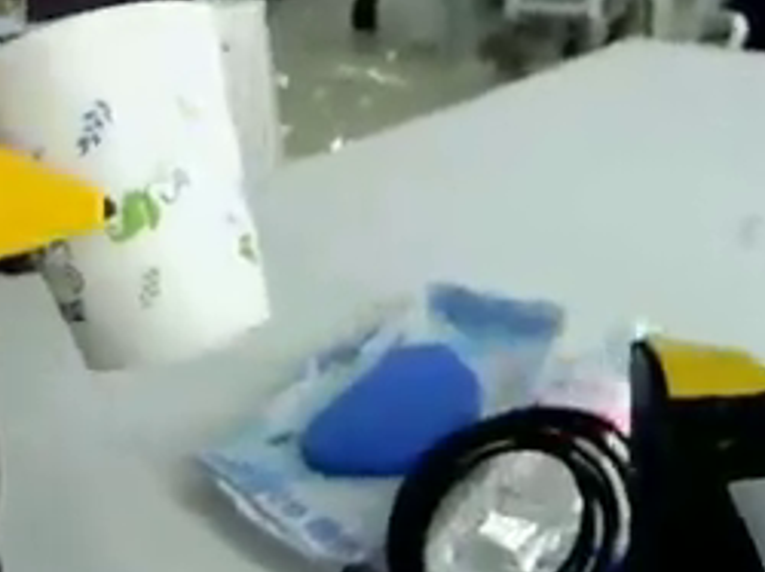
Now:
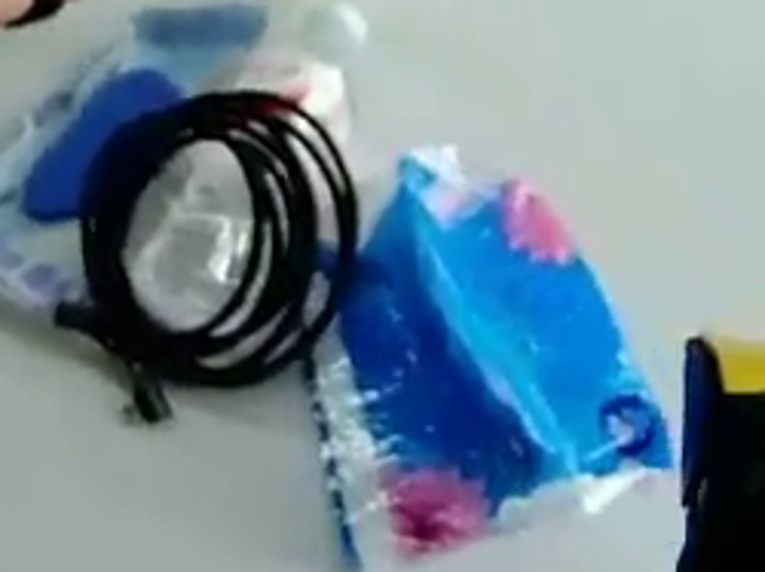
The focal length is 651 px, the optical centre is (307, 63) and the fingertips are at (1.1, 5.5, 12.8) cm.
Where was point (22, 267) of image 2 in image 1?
[305, 517]
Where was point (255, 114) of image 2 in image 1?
[587, 434]
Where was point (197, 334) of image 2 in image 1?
out of view
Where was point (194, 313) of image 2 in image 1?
out of view
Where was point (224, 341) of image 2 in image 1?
out of view
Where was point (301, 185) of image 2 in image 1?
[618, 507]
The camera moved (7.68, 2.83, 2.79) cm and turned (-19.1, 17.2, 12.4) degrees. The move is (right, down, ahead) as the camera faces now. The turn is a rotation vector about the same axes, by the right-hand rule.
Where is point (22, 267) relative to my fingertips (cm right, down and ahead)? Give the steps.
Same point in image 1: (305, 517)
Lens distortion: too large to triangulate
Depth by eye ≈ 24.6 cm
Right of the camera ≈ -12.0 cm
Down from the camera ≈ 8.6 cm
From the fingertips = (right, down, depth) − fingertips = (-12.0, 8.6, 24.6) − (1.1, 5.5, 12.8) = (-13.1, 3.1, 11.8) cm
Between the fingers? no
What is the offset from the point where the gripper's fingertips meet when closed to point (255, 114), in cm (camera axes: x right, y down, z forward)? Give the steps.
Same point in image 1: (587, 434)
Lens distortion: too large to triangulate
Depth by eye ≈ 23.4 cm
Right of the camera = (x − centre x) × depth ÷ focal length = (255 − 307) × 23.4 ÷ 651 = -1.9 cm
Down from the camera = (y − centre y) × depth ÷ focal length = (114 − 63) × 23.4 ÷ 651 = 1.8 cm
From the fingertips = (right, down, depth) − fingertips = (-1.9, 1.8, 23.4) − (1.1, 5.5, 12.8) = (-3.0, -3.7, 10.6) cm
Between the fingers? no
